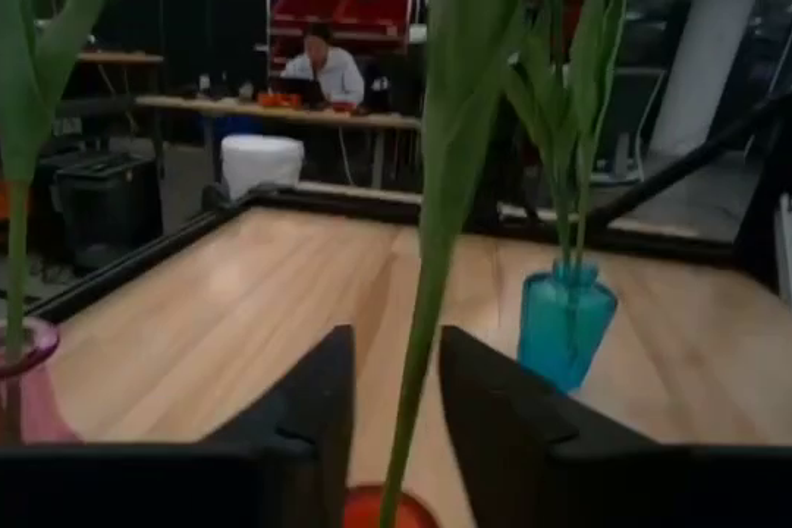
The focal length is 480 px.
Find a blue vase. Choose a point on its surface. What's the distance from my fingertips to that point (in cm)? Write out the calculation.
Where the fingertips would meet: at (403, 351), depth ≈ 11.0 cm
Blue vase: at (569, 302), depth ≈ 35.2 cm
Forward = object depth − fingertip depth = 35.2 − 11.0 = 24.2 cm
Right of the fingertips ≈ 14.6 cm
Down from the fingertips ≈ 0.7 cm
Straight-line distance = √(forward² + right² + down²) = √(24.2² + 14.6² + 0.7²) = 28.3 cm
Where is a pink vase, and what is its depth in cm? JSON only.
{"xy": [6, 389], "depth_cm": 15.0}
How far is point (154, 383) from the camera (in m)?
0.366
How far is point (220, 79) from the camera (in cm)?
322.7
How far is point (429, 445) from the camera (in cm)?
32.1
